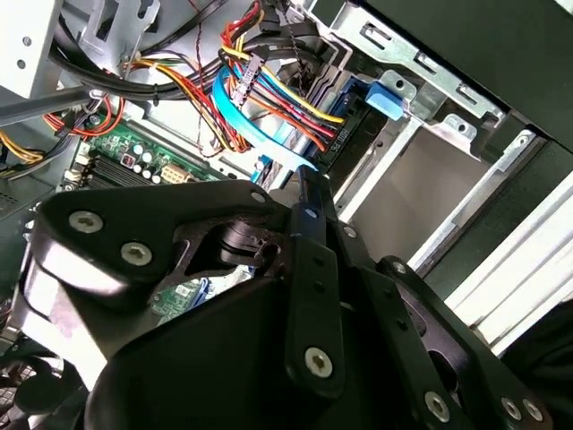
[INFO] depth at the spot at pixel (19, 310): 3 in
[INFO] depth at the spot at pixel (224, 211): 4 in
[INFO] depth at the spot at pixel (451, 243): 7 in
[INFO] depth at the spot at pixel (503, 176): 6 in
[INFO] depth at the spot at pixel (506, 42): 5 in
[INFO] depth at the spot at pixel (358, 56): 7 in
